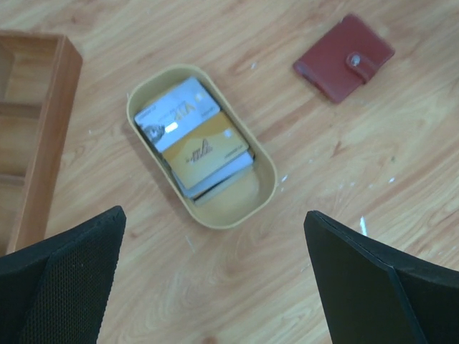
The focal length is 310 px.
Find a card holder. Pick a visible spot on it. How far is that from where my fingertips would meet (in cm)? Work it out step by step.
Where the fingertips would meet: pixel (214, 213), depth ≈ 14.9 cm
Card holder: pixel (343, 61), depth ≈ 37.6 cm
Ahead = object depth - fingertip depth = 37.6 - 14.9 = 22.7 cm
Right of the fingertips ≈ 15.6 cm
Down from the fingertips ≈ -15.8 cm
Total distance = √(ahead² + right² + down²) = √(22.7² + 15.6² + (-15.8)²) = 31.8 cm
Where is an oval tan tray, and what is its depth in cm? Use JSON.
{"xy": [237, 201], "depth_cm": 35.4}
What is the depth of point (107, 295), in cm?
12.5
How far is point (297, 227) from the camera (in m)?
0.352
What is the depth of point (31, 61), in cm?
39.8
